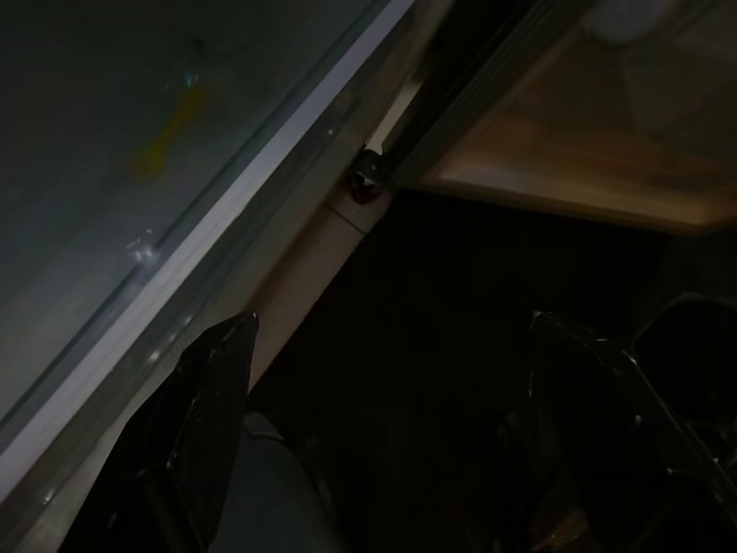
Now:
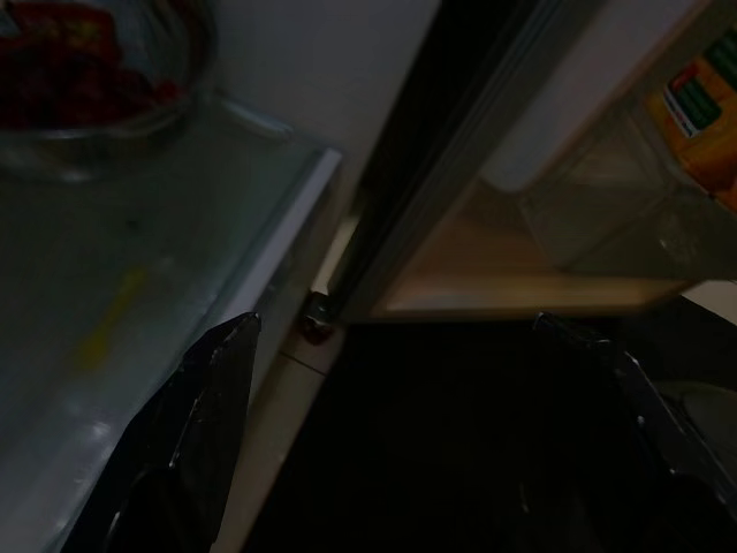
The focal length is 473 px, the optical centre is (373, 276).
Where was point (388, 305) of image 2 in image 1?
[441, 174]
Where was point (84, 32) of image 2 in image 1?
out of view
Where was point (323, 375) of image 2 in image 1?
[363, 234]
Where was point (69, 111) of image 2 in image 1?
out of view
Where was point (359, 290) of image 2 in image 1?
[416, 151]
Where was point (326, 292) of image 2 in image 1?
[380, 151]
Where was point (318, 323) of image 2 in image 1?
[367, 181]
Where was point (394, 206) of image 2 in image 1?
[476, 55]
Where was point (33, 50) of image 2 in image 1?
out of view
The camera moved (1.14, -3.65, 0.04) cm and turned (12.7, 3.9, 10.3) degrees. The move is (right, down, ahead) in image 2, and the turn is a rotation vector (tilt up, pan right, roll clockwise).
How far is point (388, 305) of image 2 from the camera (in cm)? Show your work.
Match in image 1: (441, 174)
Lens distortion: small
Corrected for the turn = (441, 174) rotated by (-12.7, -3.9, -10.3) degrees = (398, 273)
Disparity in y = 273 - 305 = -32 px
Pixels from centre = 273 - 276 = -3 px
Depth = (focal length * move down - pixels from centre * move ahead) / disparity = (473 * (-3.65) - (-3) * 0.04) / (-32) = (-1726.45 - (-0.12)) / (-32) = -1726.33 / (-32) = 53.9 cm
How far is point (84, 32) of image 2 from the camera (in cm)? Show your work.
Match in image 1: out of view, so can't triangulate
Depth ≈ 28.2 cm
